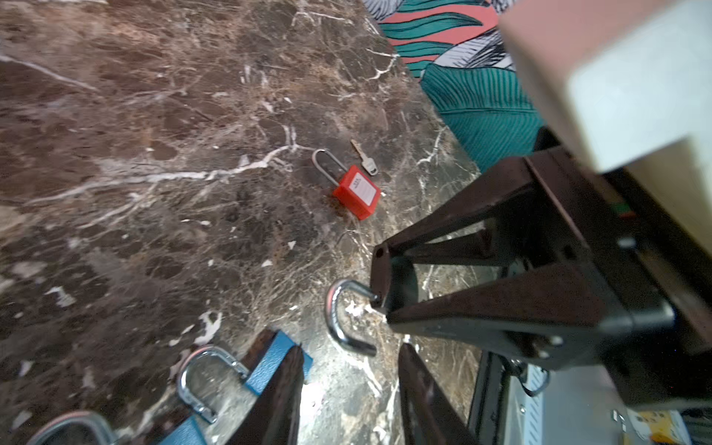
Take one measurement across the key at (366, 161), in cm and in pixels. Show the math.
Actual size ≈ 4.8 cm
Opposite edges: (358, 143), (374, 176)
Size in the image = sqrt((374 - 358)^2 + (176 - 143)^2) = 37 px
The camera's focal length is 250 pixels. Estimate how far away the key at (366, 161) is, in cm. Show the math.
Depth = focal length * actual size / size in the image = 250 * 4.8 / 37 = 32.4 cm
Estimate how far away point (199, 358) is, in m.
0.157
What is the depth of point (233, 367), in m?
0.160
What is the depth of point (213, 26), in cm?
26.5
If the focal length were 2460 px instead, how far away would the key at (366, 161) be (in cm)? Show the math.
Depth = focal length * actual size / size in the image = 2460 * 4.8 / 37 = 319.1 cm
